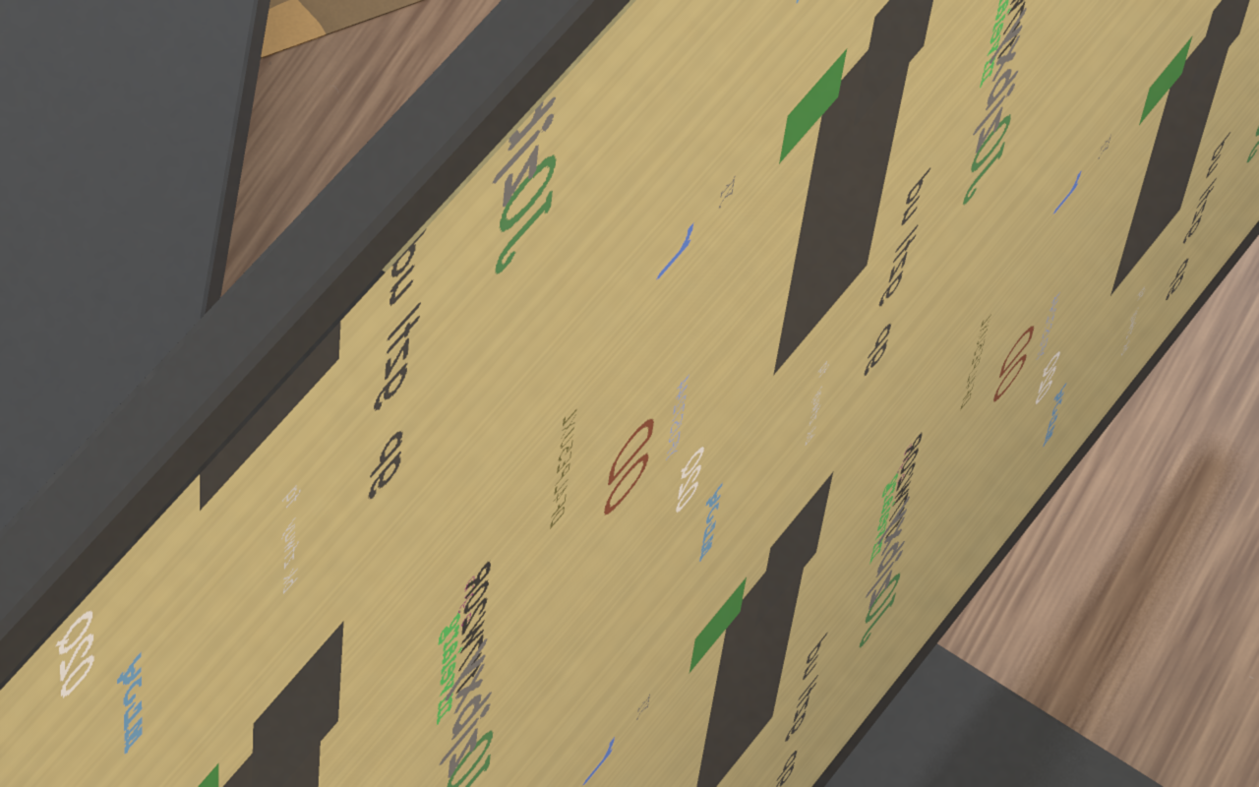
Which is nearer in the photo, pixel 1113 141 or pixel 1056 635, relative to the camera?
pixel 1113 141

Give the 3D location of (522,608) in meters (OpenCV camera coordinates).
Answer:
(-0.014, 0.028, 0.625)

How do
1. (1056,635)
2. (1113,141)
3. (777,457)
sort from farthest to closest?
1. (1056,635)
2. (1113,141)
3. (777,457)

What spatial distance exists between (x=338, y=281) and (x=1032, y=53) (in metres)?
0.225

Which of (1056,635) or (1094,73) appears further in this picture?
(1056,635)

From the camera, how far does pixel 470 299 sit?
537 mm

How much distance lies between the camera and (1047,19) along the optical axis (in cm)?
69.7

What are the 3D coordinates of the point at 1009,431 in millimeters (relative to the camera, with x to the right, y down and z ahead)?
(67, 7, 834)

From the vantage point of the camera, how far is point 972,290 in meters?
0.750

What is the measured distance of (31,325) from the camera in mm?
961

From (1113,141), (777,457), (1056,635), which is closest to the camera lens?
(777,457)

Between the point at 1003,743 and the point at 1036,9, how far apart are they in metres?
0.291

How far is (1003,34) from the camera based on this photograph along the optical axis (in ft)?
2.230

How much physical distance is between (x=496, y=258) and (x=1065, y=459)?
0.371 metres

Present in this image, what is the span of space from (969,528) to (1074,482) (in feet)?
0.497

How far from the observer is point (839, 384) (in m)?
0.708

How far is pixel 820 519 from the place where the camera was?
2.447 feet

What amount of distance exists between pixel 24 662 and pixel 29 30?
1.766 feet

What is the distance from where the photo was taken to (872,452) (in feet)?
2.465

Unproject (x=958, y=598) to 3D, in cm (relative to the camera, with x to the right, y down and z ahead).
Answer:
(6.1, 3.8, 87.7)

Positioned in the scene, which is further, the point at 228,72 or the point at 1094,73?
the point at 228,72

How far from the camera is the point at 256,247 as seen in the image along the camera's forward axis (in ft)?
3.329

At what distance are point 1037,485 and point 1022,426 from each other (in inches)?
1.70
